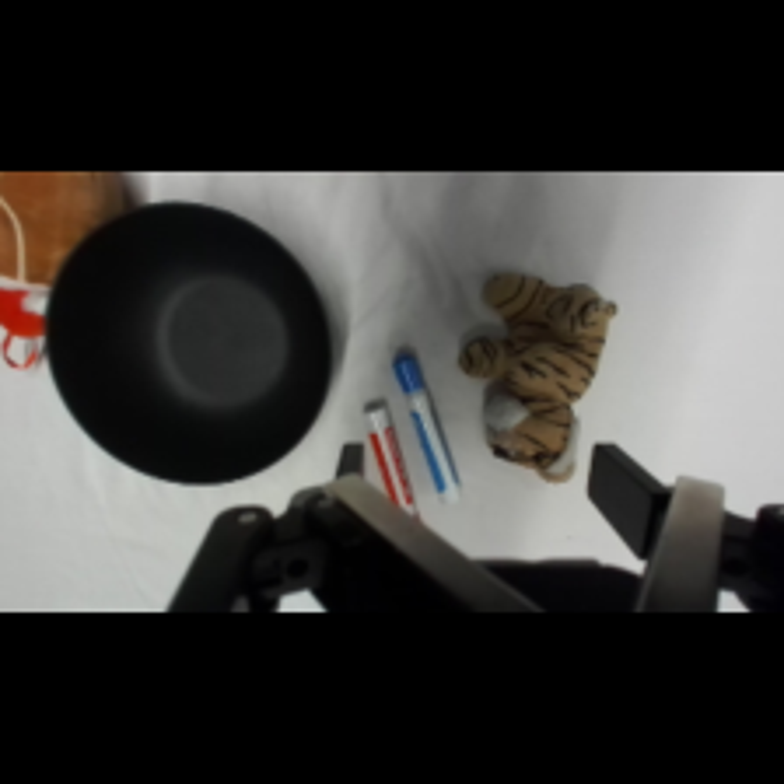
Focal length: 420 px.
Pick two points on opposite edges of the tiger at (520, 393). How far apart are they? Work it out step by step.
True span ≈ 12.5 cm
Opposite edges: (503, 458), (550, 286)
Apparent span = √((550 - 503)² + (458 - 286)²) = 178 px
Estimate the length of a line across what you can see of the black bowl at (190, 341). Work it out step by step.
True span ≈ 17.3 cm
Opposite edges: (86, 242), (292, 447)
Apparent span = √((292 - 86)² + (447 - 242)²) = 291 px
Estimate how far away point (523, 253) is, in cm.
30.7
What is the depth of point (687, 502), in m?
0.099
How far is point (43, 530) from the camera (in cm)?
35.3
